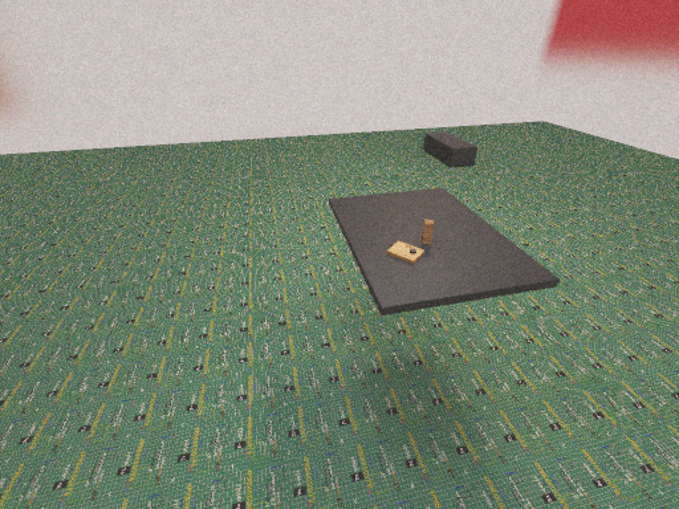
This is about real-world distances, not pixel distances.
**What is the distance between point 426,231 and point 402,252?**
12.0 centimeters

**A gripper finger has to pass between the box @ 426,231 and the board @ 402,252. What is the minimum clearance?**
5.0 centimeters

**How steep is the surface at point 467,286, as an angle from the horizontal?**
2 deg

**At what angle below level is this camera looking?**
33 deg

